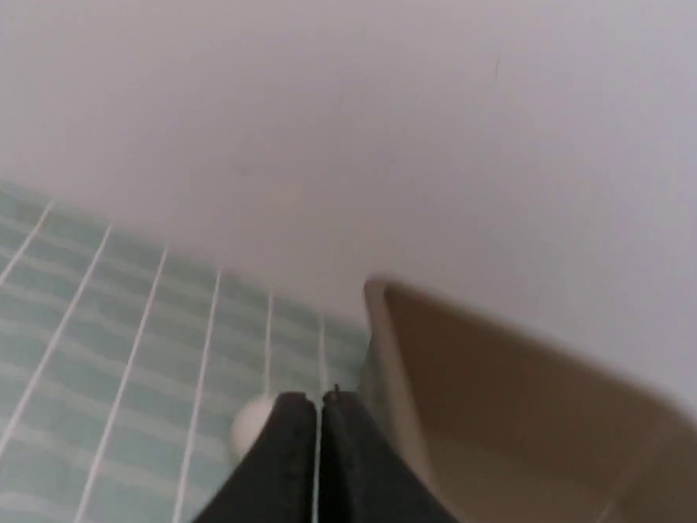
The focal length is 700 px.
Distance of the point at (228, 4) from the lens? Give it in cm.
49.6 centimetres
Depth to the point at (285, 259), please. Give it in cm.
59.3 centimetres
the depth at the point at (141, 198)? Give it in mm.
554 millimetres
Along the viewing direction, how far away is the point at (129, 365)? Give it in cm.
44.9 centimetres
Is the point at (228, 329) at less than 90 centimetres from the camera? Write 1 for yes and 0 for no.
1
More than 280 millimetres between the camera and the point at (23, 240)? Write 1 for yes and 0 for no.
1
